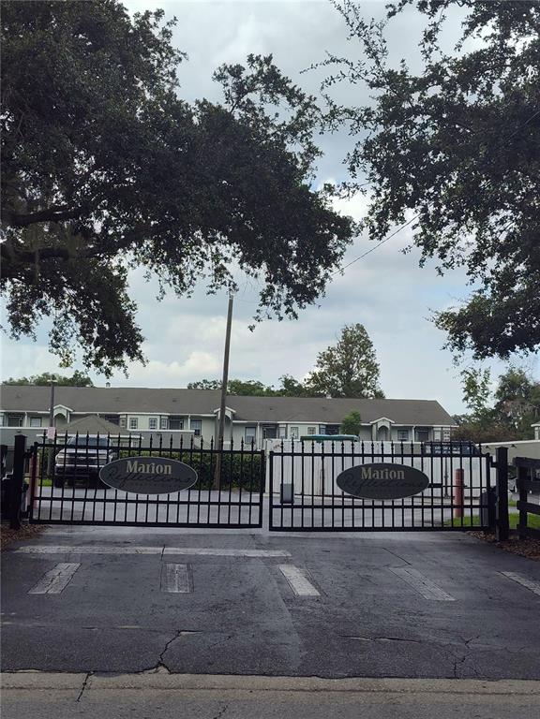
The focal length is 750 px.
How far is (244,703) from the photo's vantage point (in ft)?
17.6

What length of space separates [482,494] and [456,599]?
15.0 feet

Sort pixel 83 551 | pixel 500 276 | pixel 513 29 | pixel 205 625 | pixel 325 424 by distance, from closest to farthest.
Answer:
pixel 205 625 → pixel 83 551 → pixel 513 29 → pixel 500 276 → pixel 325 424

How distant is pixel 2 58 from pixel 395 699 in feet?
34.5

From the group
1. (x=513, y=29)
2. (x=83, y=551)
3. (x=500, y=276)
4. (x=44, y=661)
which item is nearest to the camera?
(x=44, y=661)

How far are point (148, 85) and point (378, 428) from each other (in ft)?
153

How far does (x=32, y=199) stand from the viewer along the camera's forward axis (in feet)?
45.9

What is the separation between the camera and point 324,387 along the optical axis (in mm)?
76562

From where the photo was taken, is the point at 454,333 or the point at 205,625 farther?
the point at 454,333

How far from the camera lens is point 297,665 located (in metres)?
6.16

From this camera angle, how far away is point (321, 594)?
8.87 m

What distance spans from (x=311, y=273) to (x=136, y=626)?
8983 millimetres

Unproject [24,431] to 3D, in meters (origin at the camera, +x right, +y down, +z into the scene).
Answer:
(-14.41, 4.21, 43.91)

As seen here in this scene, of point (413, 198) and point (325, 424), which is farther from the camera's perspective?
point (325, 424)

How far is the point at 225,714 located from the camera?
5.16 m

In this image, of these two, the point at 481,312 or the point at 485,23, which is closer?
the point at 485,23

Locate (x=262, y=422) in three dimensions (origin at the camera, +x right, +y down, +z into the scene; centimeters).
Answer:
(-53, 479, 5659)

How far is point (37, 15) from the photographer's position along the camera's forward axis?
12.3 meters

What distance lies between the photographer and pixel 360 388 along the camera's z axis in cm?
7512

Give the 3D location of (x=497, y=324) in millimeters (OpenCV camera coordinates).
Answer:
(5016, -776, 16484)

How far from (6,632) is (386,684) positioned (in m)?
3.44

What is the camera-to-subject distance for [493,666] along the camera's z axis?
6.31m

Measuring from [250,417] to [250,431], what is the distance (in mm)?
1235
